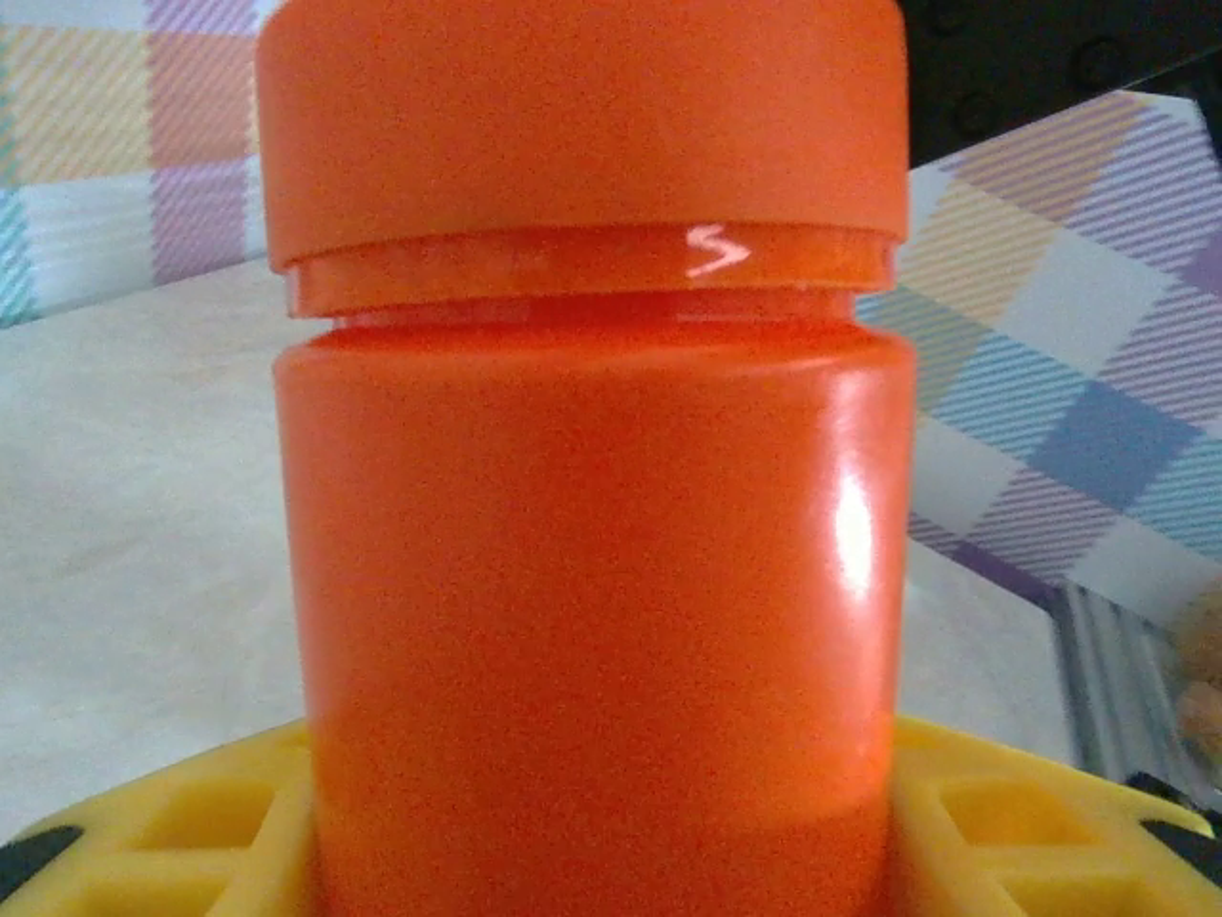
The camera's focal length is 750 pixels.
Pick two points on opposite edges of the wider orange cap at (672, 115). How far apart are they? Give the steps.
True size ~ 5.1 cm
Endpoints: (263, 136), (905, 104)
Apparent size = sqrt((905 - 263)**2 + (136 - 104)**2) = 643 px
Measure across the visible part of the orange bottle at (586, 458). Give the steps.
True size ~ 4.9 cm
Endpoints: (285, 458), (907, 458)
Apparent size = 907 - 285 = 622 px
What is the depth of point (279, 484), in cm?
43.2
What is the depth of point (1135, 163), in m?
0.52
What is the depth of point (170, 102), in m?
0.50
